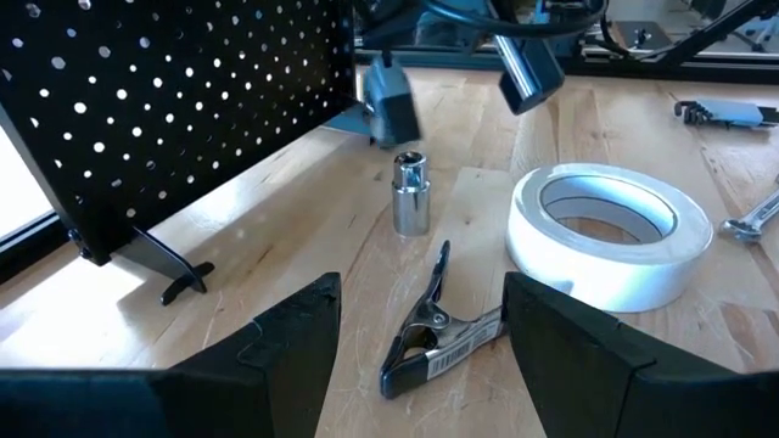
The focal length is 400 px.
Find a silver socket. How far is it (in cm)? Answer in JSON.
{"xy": [413, 196], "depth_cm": 26.6}
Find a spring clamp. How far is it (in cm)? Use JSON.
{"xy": [426, 329], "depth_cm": 19.7}
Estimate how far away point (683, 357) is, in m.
0.062
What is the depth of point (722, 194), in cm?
32.0
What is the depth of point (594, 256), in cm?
21.1
